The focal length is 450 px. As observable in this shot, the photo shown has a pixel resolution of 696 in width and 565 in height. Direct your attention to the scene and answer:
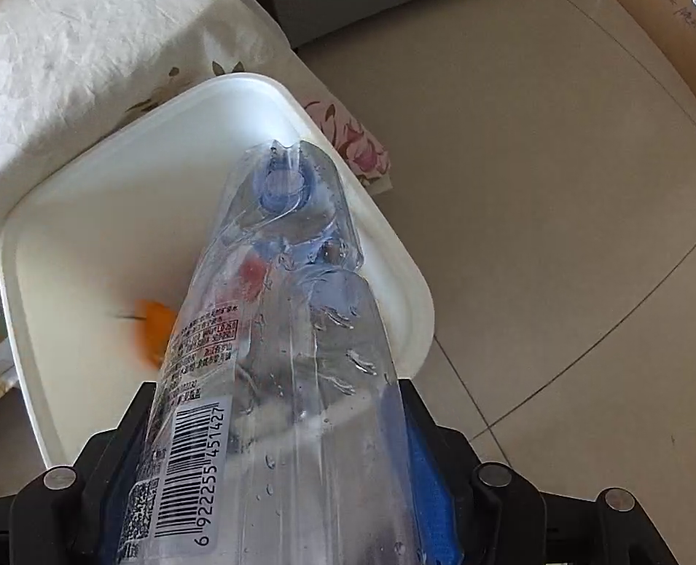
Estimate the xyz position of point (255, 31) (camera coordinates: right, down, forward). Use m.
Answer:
(-0.054, -0.161, 0.250)

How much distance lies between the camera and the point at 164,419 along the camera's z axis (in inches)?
3.52

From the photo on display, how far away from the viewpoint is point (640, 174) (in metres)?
0.517

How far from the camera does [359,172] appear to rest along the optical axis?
0.405 metres

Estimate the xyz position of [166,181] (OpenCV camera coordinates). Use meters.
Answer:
(-0.132, -0.075, 0.304)

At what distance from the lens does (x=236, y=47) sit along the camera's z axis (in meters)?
0.251

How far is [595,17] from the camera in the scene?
0.614 metres

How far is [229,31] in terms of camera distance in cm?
24.0

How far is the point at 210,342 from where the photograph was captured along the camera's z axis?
0.336ft

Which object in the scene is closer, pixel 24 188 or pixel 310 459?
pixel 310 459

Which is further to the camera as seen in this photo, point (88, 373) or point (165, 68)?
point (88, 373)

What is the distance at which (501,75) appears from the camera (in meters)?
0.568

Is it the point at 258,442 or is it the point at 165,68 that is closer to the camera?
the point at 258,442

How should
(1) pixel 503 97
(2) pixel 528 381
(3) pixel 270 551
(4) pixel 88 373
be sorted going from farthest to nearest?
(1) pixel 503 97, (2) pixel 528 381, (4) pixel 88 373, (3) pixel 270 551

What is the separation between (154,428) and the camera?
90 millimetres

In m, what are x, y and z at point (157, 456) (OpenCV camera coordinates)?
(-0.038, 0.036, 0.081)

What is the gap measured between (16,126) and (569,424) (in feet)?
1.823

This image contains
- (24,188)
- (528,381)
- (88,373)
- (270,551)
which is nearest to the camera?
(270,551)

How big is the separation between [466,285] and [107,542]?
454mm

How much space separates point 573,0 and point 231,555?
90.9 cm

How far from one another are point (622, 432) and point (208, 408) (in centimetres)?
50.3

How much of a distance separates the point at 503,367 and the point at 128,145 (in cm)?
40.6

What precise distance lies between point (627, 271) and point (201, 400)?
54.4 cm
